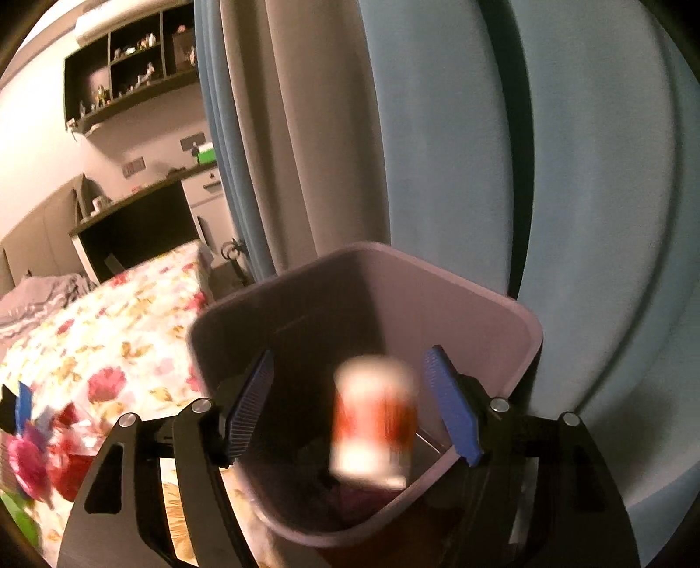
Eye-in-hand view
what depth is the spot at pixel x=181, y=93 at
120.5 cm
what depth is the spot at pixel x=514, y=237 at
18.9 cm
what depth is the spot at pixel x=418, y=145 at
20.5 cm
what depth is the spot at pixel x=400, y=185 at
25.3 cm
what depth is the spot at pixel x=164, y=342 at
27.4 cm
